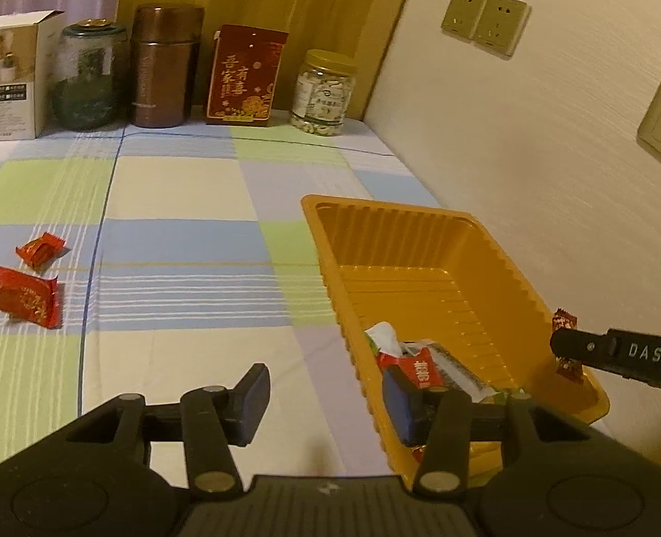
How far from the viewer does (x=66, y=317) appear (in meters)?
0.258

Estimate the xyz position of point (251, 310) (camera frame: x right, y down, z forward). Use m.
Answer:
(-0.066, 0.036, 0.320)

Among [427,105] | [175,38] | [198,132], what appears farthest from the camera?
[427,105]

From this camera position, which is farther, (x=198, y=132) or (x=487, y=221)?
(x=198, y=132)

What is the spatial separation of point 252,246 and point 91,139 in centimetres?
33.0

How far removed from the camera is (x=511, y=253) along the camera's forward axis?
45.5cm

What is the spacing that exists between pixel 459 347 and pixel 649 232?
0.763 feet

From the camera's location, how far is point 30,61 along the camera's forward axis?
0.348 metres

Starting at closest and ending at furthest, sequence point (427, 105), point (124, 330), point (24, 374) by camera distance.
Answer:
point (24, 374) → point (124, 330) → point (427, 105)

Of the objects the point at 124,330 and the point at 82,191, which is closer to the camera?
the point at 124,330

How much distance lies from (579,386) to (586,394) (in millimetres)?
11

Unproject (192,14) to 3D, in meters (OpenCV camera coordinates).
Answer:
(-0.199, -0.373, 0.448)

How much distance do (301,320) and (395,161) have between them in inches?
16.51

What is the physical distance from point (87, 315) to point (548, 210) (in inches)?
19.10

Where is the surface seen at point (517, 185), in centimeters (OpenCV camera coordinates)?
(23.7, -10.6, 44.2)

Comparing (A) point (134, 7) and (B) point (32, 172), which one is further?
(A) point (134, 7)

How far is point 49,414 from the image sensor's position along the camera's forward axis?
196mm

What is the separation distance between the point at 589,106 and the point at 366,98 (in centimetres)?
49.0

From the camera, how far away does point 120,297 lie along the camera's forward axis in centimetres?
29.0

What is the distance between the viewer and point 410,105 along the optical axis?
631mm

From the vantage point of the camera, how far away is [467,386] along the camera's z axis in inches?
10.54

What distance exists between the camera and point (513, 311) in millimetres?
350

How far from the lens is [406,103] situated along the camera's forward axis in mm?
642
